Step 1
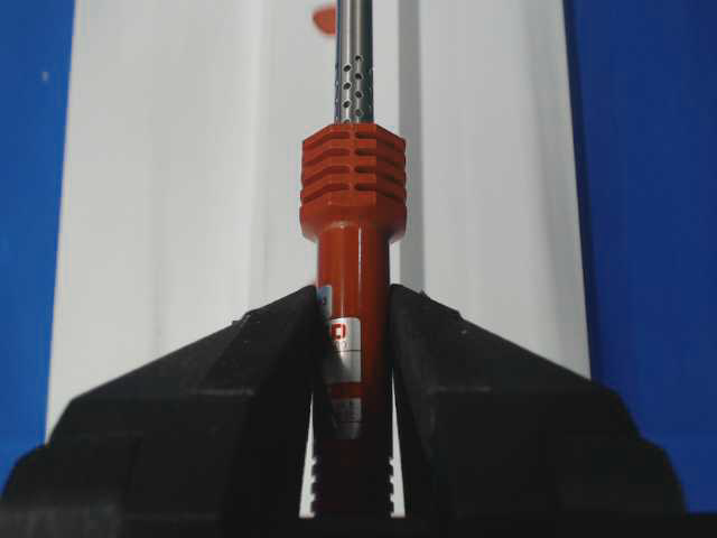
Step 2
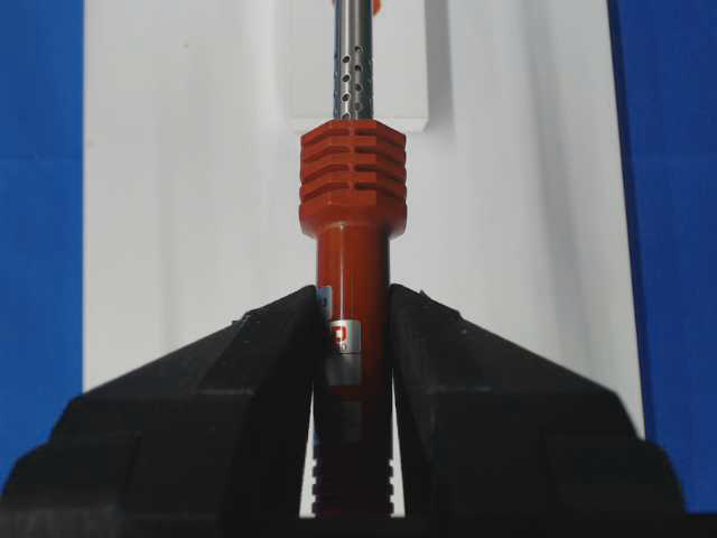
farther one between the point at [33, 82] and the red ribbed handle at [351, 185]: The point at [33, 82].
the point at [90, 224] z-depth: 308 millimeters.
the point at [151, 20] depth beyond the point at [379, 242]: 165 millimeters.
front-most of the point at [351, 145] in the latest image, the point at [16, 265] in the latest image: The point at [351, 145] in the latest image.
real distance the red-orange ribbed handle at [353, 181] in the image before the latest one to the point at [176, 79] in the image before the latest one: 210 millimeters.
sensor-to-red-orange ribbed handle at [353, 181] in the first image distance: 156 millimeters.
